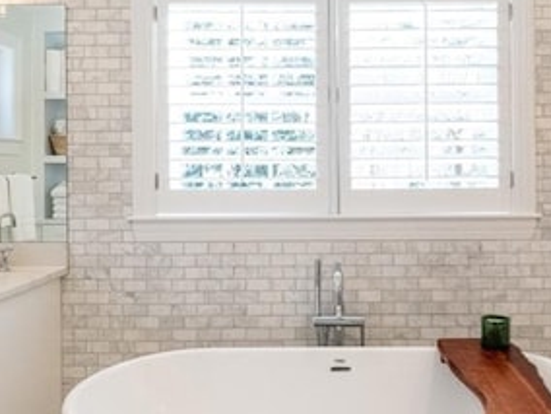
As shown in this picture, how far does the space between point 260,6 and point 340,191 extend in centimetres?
87

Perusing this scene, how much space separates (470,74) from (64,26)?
5.83 feet

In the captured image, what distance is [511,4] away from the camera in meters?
2.70

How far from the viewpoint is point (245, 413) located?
2.61 meters

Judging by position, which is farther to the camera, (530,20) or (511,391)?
(530,20)

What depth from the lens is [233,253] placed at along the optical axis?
9.31ft

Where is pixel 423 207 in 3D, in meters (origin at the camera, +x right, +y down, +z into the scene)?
(0.65, 0.00, 2.76)

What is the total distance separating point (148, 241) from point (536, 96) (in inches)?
71.2

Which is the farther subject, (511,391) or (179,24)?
(179,24)

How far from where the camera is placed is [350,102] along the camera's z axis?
2768mm

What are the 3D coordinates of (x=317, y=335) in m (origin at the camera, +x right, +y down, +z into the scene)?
(0.19, 0.56, 2.80)

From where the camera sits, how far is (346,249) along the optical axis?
2.79m

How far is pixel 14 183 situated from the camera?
2.92 meters

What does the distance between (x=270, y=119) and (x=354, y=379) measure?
3.77 ft

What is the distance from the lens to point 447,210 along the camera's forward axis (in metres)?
2.75

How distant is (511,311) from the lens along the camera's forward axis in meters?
2.74

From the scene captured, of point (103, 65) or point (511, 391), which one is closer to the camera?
point (511, 391)

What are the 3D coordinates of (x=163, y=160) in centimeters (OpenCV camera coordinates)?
(-48, -21, 285)

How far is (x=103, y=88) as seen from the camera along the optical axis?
2.87m

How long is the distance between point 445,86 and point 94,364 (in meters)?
1.96

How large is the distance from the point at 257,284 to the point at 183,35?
1131 mm
